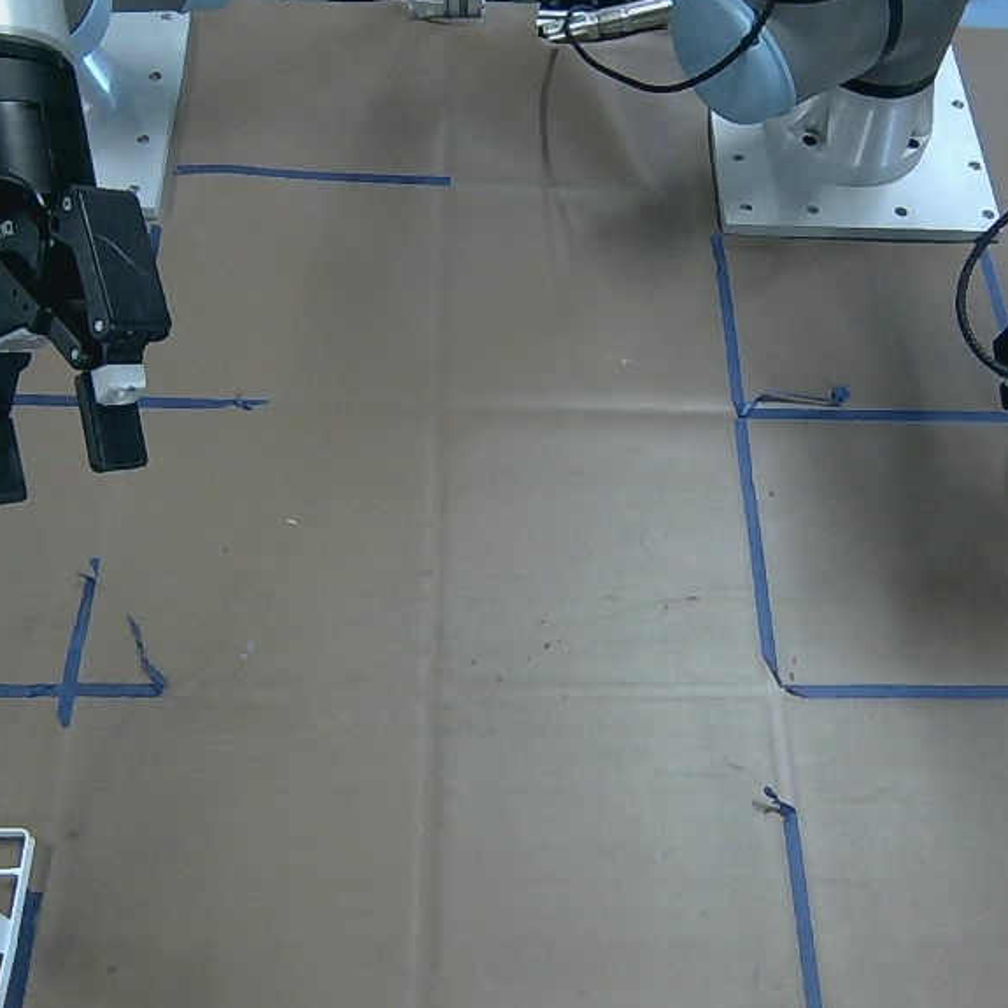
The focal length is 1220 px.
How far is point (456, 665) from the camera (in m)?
0.862
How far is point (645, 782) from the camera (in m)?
0.830
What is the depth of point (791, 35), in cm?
88.6
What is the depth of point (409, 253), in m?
1.048
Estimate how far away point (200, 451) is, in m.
0.942
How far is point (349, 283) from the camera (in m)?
1.032
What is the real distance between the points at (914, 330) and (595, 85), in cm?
37.0
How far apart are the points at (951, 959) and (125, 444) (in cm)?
61.1
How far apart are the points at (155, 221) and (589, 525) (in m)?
0.467
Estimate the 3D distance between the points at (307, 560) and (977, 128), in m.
0.751
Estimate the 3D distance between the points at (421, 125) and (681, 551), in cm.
48.3
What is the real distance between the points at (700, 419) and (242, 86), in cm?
54.4
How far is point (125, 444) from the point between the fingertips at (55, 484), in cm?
5.6
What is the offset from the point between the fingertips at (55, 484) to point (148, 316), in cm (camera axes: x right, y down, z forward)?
5.0, -6.3, -3.8
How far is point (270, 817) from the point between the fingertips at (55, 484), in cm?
36.9
